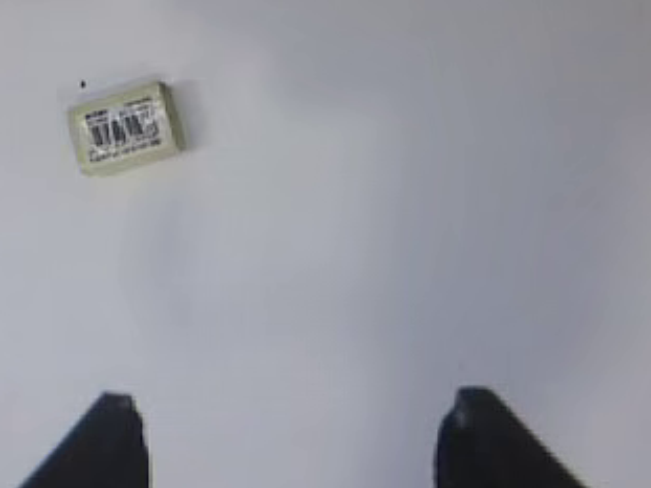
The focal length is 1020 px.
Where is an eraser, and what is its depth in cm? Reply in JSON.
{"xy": [128, 130], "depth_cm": 32.1}
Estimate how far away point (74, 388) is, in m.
0.34
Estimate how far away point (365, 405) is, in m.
0.32
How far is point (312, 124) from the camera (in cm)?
32.2
